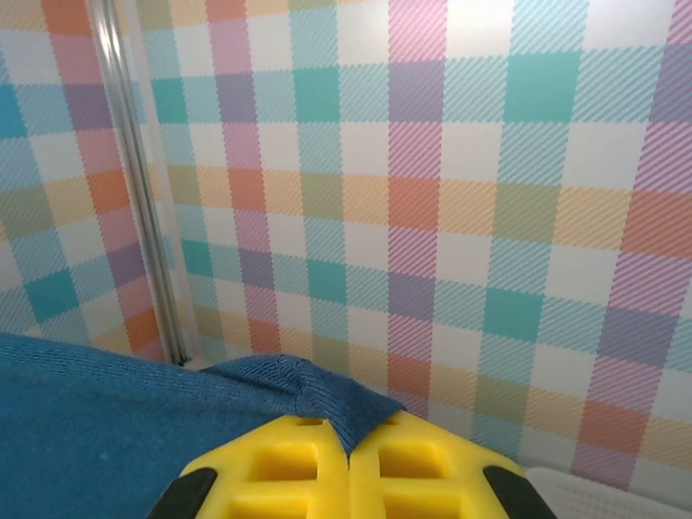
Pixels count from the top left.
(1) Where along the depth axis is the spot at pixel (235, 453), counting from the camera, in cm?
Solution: 6.8 cm
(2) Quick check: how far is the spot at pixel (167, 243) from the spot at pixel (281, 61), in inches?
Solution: 21.1 in
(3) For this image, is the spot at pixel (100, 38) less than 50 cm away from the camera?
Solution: no
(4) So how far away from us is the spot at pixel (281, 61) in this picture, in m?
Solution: 0.729 m
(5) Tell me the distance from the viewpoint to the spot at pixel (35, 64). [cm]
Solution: 75.9 cm
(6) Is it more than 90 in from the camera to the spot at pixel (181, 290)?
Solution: no
